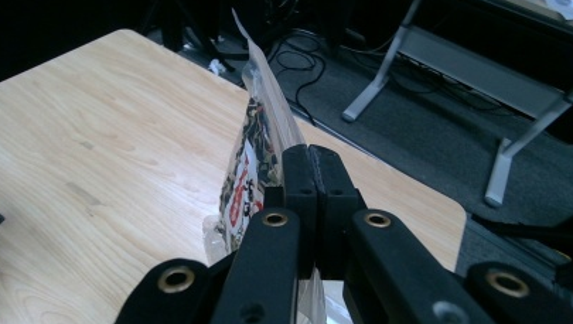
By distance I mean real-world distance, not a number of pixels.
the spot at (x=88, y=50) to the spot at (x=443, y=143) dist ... 1474mm
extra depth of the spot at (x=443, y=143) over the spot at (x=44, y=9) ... 431mm
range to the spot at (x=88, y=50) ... 607mm
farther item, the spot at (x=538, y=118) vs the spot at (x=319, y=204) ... the spot at (x=538, y=118)
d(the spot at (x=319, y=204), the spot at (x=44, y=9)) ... 1431mm
